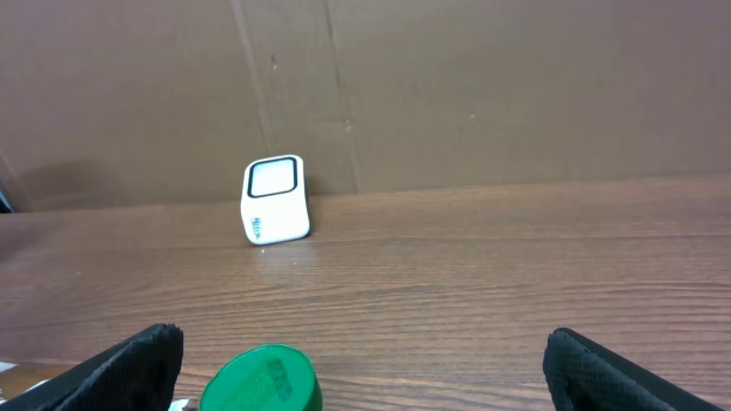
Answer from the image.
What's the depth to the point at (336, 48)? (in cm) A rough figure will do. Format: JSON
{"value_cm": 57}

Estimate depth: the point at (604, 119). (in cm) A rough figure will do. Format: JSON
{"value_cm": 54}

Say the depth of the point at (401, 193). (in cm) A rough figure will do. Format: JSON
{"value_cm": 64}

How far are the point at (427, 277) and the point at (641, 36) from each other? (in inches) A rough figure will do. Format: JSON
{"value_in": 17}

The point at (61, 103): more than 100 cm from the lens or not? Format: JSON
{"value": false}

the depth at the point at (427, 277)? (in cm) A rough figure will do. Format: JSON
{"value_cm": 42}

